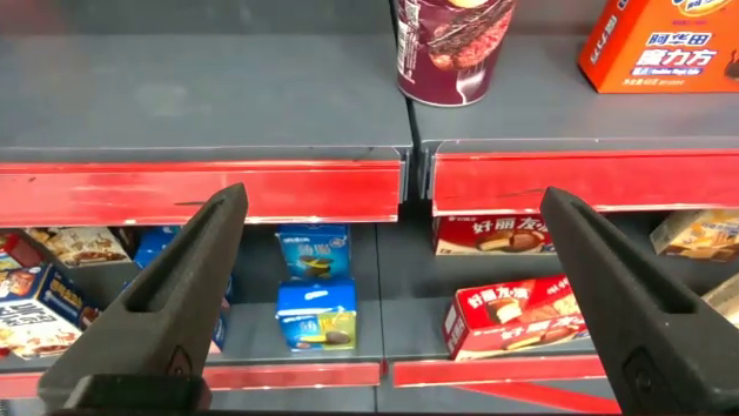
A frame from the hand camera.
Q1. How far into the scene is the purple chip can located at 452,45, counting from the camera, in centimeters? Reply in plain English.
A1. Relative to the camera, the purple chip can located at 452,45 sits at a depth of 22.8 centimeters.

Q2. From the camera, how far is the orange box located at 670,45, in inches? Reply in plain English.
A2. The orange box located at 670,45 has a depth from the camera of 9.5 inches.

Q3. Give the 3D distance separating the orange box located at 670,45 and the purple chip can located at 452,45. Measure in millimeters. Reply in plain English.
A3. The 3D distance between the orange box located at 670,45 and the purple chip can located at 452,45 comes to 142 millimeters.

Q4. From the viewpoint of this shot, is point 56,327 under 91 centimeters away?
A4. yes

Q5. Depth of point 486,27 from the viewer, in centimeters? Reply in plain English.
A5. Measured from the camera, point 486,27 is 22.2 centimeters away.

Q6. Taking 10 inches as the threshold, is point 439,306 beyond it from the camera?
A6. yes

